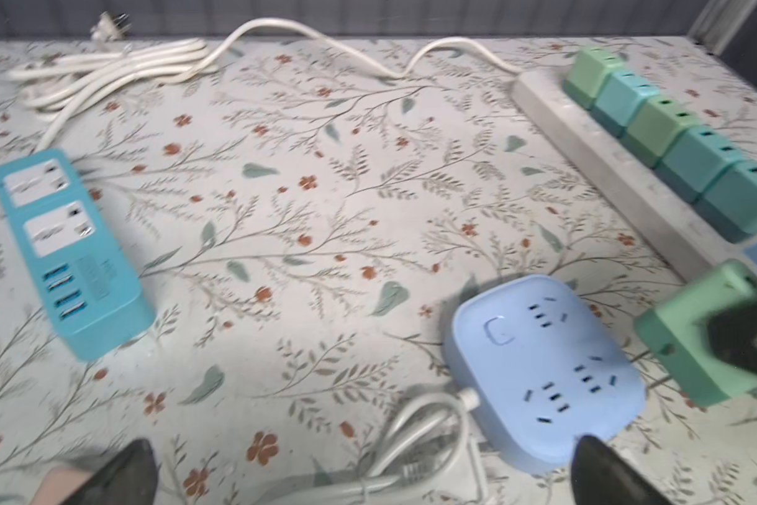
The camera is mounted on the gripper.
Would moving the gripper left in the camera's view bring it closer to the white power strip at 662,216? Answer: No
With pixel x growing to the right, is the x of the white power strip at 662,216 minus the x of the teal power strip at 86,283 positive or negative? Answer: Positive
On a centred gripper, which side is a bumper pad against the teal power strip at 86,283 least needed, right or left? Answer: Right
